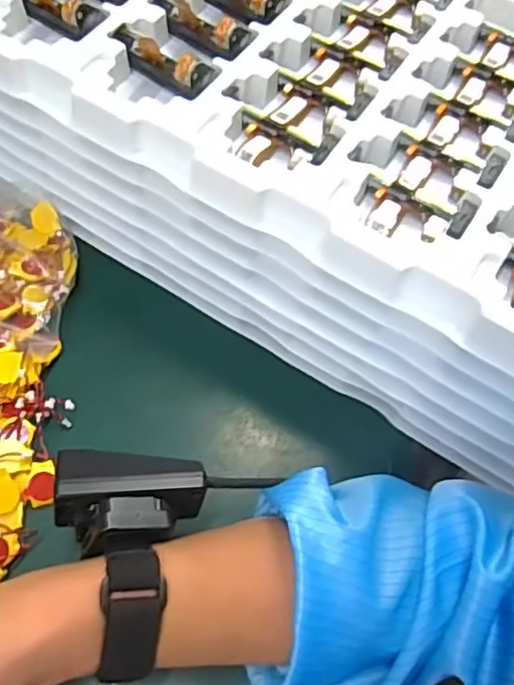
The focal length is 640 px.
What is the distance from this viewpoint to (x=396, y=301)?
0.313 meters

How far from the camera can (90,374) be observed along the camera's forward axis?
1.303 feet

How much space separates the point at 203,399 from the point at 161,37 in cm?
21.9

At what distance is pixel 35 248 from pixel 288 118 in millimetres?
183

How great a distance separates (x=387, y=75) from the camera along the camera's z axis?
1.184 ft

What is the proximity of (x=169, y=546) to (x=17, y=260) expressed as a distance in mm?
220

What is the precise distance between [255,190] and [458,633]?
0.220 meters

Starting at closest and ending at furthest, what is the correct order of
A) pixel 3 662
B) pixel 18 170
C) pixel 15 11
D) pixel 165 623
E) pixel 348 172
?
pixel 3 662
pixel 165 623
pixel 348 172
pixel 15 11
pixel 18 170

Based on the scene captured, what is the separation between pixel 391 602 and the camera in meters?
0.282

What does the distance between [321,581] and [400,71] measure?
27.0 centimetres

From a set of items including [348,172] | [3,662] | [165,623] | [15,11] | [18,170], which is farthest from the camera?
[18,170]

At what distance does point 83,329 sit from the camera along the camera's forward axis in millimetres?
408

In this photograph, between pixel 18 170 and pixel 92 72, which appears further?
pixel 18 170

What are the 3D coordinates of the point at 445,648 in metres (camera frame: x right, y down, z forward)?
(0.081, 0.133, 0.286)

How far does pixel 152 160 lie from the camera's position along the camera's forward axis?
1.100 feet

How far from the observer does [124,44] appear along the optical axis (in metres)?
0.355

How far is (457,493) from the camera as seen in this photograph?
0.318m

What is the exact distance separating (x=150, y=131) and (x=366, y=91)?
120mm

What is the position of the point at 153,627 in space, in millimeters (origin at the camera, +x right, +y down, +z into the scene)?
(-44, 119, 267)

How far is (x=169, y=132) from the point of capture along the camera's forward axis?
32.5 centimetres

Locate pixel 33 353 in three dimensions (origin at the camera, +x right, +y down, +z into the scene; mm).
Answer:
(-138, 6, 387)

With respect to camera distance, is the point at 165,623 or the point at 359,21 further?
the point at 359,21

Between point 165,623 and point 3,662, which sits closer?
point 3,662
